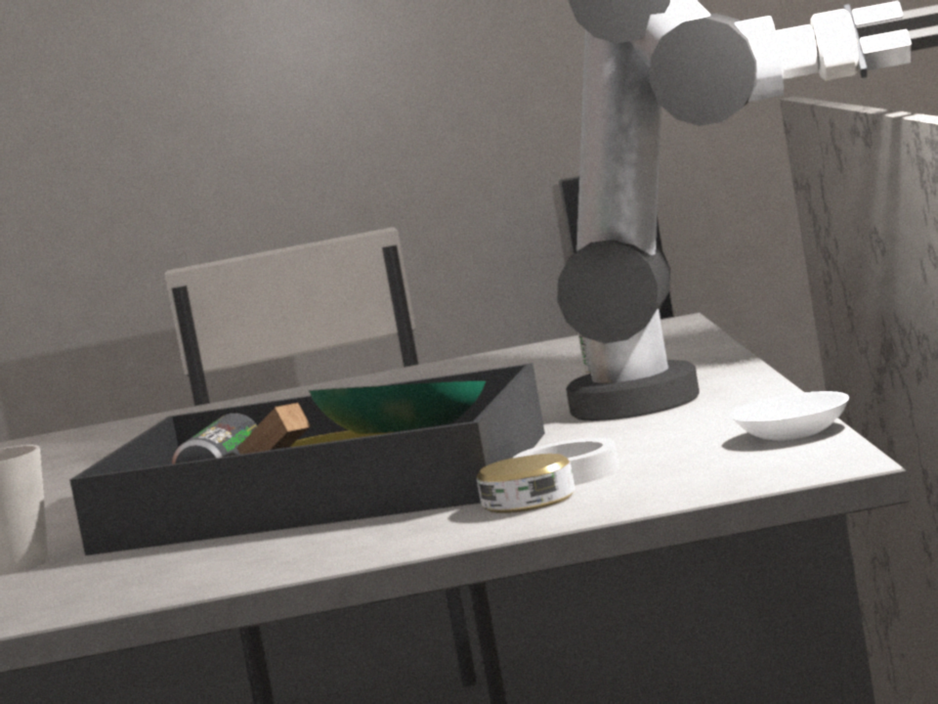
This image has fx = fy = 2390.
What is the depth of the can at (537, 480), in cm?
215.6
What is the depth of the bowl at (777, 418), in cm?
218.7
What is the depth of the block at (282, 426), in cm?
234.9
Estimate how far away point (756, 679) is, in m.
4.106
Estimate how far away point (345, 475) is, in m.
2.208
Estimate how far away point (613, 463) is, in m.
2.214
